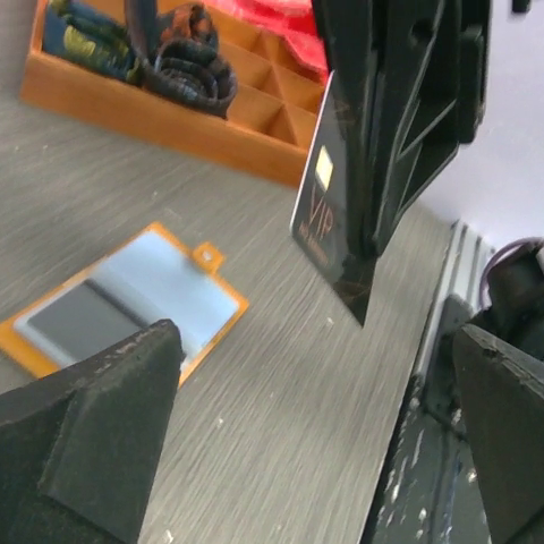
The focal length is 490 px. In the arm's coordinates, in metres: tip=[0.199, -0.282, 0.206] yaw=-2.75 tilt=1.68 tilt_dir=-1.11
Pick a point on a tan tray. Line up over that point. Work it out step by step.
Tan tray: pixel (258, 142)
Where the gripper would land: (129, 533)
Error right in the image ≈ 0.011 m
Error up in the image ≈ 0.359 m
Image right, in the arm's axes = (cos(yaw), sin(yaw)) = (cos(-2.75), sin(-2.75)) = (-0.924, -0.382)
Image up, in the arm's axes = (-sin(yaw), cos(yaw)) = (0.382, -0.924)
Move = error right × image right + error up × image up = 0.011 × (-0.924, -0.382) + 0.359 × (0.382, -0.924) = (0.127, -0.336) m
Target = tip + move = (0.199, -0.282) + (0.127, -0.336) = (0.326, -0.618) m
Length of the move = √(0.127² + (-0.336)²) = 0.359 m
Lined up to begin with (within 0.02 m)? 0.359 ≥ 0.02, so no
